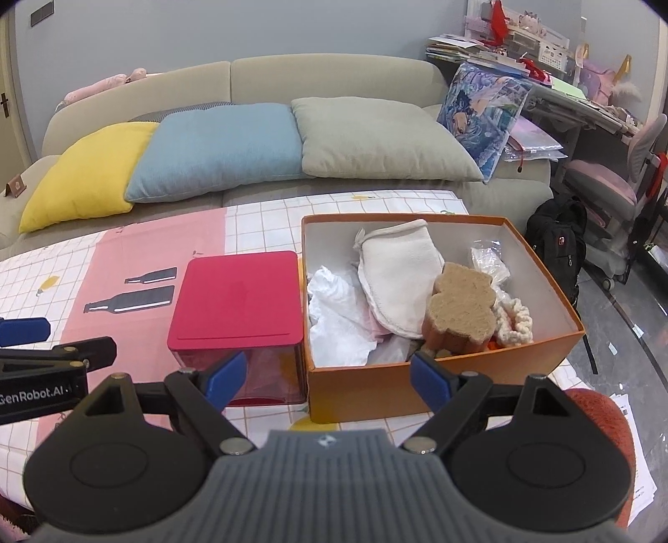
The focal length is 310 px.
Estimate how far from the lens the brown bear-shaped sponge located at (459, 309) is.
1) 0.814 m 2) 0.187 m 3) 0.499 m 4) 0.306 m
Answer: 4
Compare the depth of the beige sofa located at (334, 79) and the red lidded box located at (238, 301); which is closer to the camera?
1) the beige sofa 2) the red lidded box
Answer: 2
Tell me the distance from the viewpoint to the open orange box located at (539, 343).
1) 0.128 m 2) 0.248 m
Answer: 2
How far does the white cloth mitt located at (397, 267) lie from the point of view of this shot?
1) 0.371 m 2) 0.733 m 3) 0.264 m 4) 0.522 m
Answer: 1
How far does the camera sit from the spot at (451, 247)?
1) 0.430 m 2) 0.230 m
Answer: 1
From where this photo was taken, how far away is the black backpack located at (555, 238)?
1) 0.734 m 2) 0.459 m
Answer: 1
